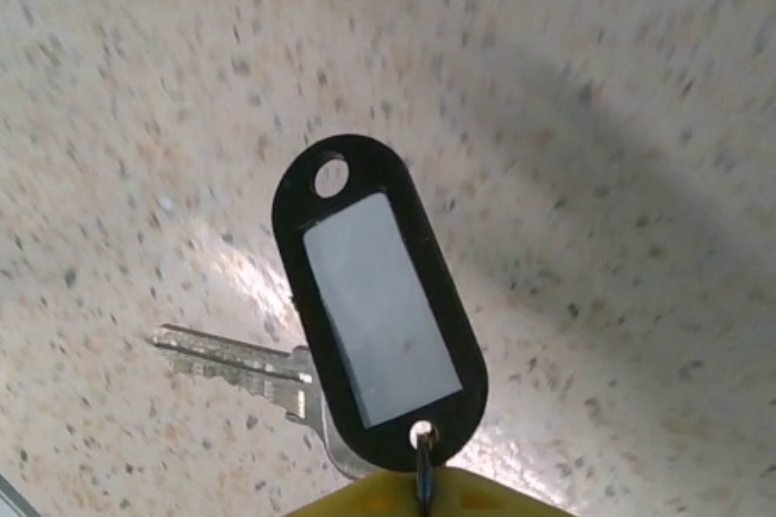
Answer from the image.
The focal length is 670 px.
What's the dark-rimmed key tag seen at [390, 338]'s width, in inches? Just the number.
0.9
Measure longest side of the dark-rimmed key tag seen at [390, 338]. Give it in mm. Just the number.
48
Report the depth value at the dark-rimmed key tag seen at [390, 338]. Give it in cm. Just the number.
9.1
